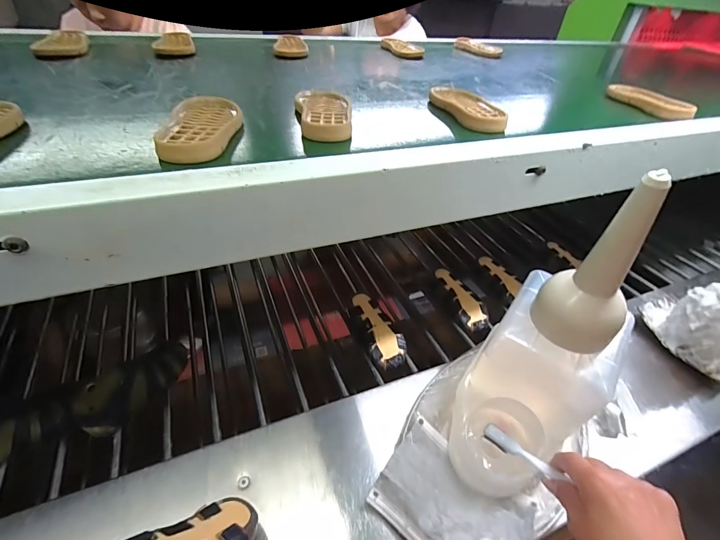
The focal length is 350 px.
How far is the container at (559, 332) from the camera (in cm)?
44.8
